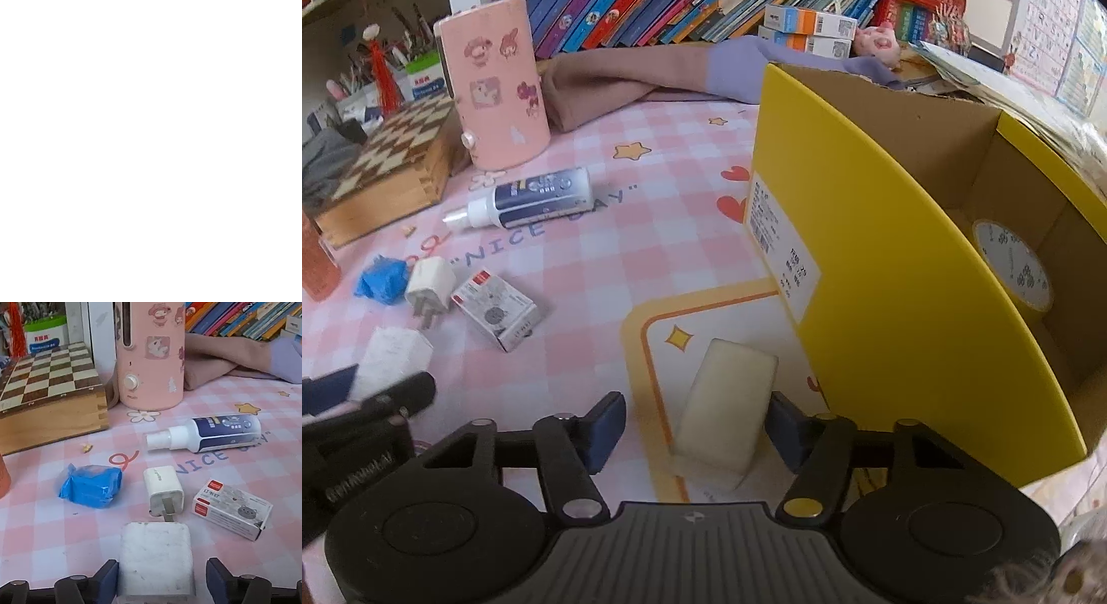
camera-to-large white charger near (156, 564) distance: 5.2 in
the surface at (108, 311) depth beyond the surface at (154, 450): 5.5 in
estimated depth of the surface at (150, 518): 8.1 in
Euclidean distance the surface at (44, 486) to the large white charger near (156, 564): 5.9 in
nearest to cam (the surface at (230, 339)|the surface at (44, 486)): The surface at (44, 486)
